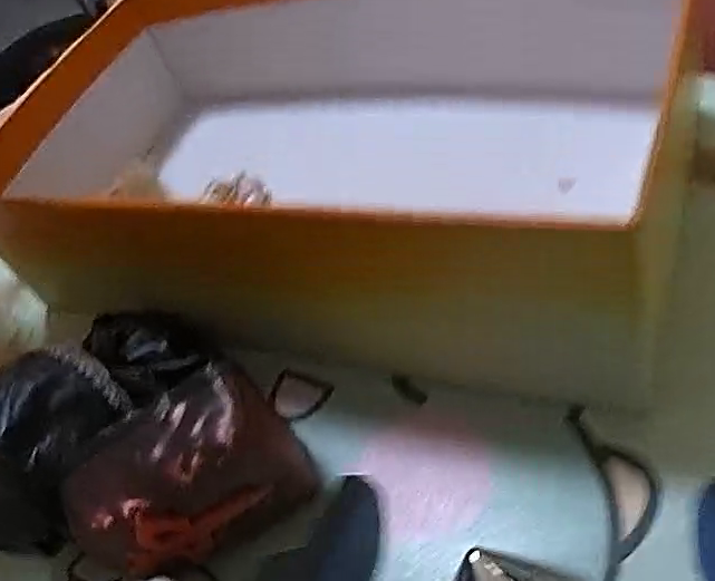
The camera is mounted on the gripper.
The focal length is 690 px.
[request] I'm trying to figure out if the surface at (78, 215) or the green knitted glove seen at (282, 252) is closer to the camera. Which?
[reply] can't see any green knitted glove
[request] In this picture, how far from the camera is the surface at (213, 0) (inches)? No need to be exact. Leave out the unit.
[reply] 10
[request] Does the photo show a dark red pouch? True or false?
[reply] true
